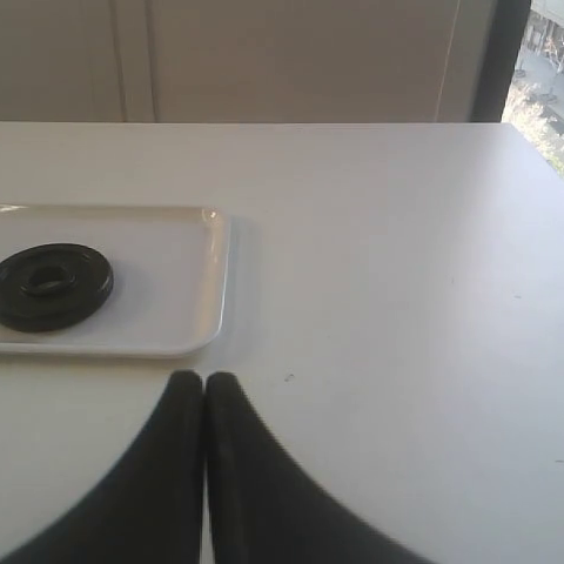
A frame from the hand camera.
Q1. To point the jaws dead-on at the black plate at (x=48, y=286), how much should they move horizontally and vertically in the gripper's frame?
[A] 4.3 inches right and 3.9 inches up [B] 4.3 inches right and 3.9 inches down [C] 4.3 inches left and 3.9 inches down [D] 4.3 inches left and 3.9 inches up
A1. C

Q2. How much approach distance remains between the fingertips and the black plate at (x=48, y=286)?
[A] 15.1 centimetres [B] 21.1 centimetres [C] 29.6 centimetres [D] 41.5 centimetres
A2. C

